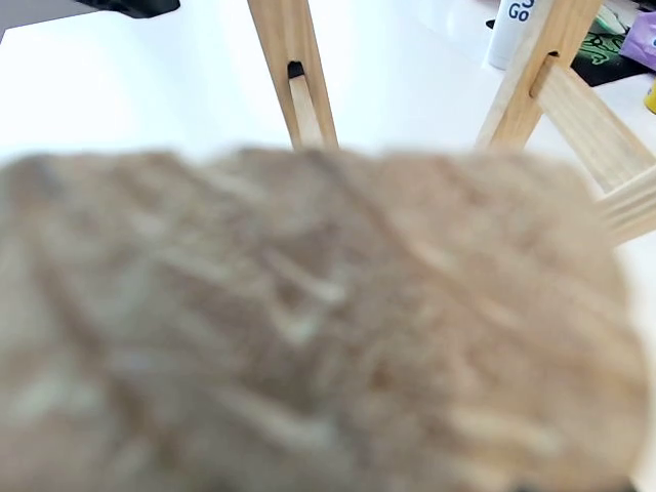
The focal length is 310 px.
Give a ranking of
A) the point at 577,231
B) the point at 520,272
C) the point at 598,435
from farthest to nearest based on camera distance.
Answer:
the point at 577,231 > the point at 520,272 > the point at 598,435

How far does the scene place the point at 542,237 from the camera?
10.1 cm

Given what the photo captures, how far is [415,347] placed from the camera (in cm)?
6.5

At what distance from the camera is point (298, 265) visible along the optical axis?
76mm

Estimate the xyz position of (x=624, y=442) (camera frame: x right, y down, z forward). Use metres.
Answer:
(0.065, 0.041, 0.068)

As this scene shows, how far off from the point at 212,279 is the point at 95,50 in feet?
2.06

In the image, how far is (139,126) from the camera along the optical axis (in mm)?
386

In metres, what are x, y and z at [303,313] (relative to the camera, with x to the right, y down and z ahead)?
(-0.006, 0.012, 0.068)

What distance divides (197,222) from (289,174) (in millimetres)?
33

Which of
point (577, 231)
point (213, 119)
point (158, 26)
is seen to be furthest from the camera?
point (158, 26)

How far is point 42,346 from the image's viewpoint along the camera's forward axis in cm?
7.2

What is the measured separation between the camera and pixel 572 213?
0.12 metres

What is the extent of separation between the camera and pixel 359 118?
1.322 feet

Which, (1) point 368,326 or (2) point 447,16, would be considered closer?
(1) point 368,326

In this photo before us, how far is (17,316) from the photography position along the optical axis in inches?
3.40

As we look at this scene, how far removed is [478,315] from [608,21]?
0.78 meters

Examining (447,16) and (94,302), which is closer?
(94,302)

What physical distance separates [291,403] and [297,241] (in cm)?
4.0

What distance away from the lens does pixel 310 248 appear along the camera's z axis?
0.263 ft

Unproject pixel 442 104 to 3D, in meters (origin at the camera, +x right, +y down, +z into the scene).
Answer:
(0.146, -0.211, 0.421)

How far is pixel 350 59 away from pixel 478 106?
0.676 feet

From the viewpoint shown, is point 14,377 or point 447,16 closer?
point 14,377
